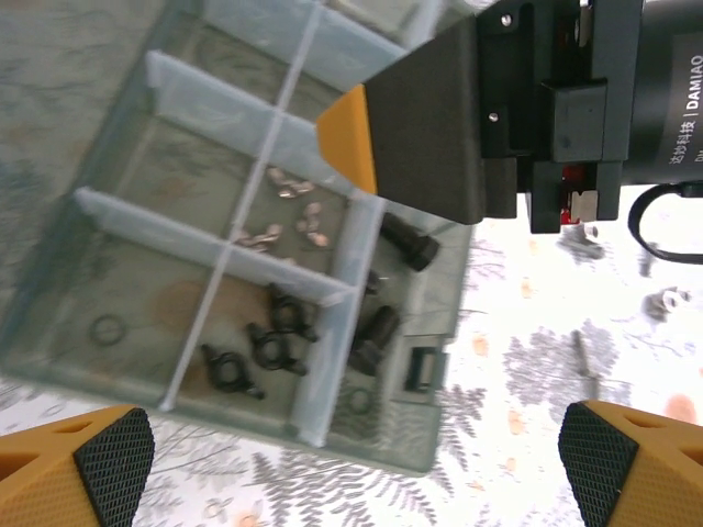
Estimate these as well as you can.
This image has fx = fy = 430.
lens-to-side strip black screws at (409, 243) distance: 27 cm.
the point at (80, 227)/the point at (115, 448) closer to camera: The point at (115, 448).
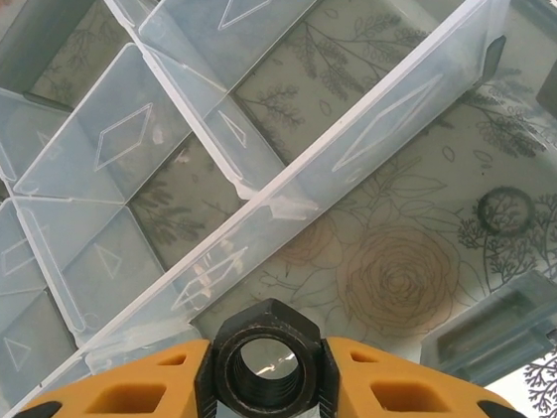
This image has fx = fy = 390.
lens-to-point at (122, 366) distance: 7 cm.
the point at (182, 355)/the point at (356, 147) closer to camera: The point at (182, 355).
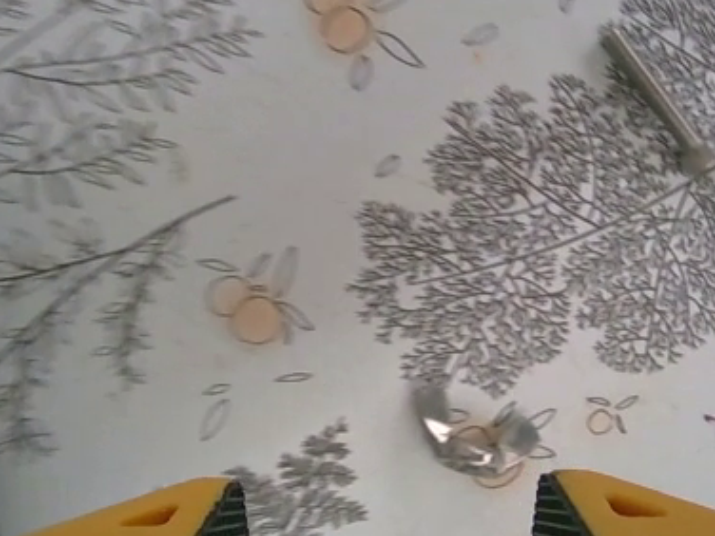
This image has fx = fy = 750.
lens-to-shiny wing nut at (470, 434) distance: 16 cm.
